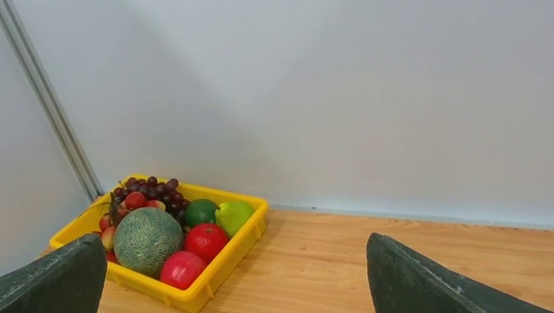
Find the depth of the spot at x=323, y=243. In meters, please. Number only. 0.776
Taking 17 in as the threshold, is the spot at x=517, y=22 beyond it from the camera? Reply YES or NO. YES.
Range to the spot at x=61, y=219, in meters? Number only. 1.002
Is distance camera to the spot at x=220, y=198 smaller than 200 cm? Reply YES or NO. YES.
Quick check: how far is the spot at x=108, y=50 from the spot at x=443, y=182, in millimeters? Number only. 656
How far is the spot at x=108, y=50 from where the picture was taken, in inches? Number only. 33.6
